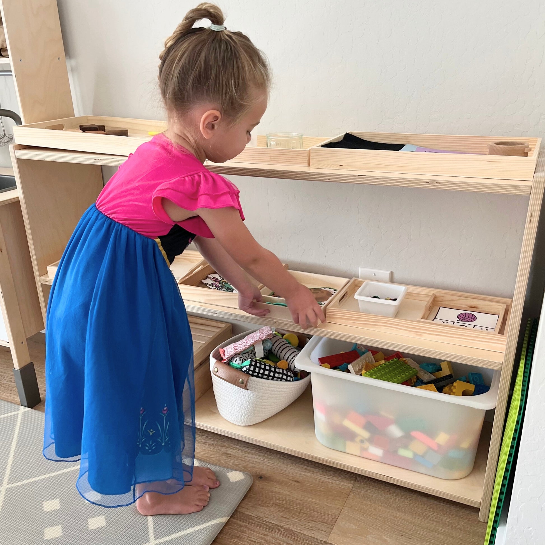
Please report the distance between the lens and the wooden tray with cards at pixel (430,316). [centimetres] It's roughly 164 centimetres from the lens.
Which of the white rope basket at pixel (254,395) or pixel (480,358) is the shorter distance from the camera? Going with pixel (480,358).
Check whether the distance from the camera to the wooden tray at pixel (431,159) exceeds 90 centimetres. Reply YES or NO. YES
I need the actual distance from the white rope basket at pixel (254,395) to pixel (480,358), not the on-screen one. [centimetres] Straight line: 51 centimetres.
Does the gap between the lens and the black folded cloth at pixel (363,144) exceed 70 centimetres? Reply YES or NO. YES
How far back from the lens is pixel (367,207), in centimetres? Close to 177 centimetres.
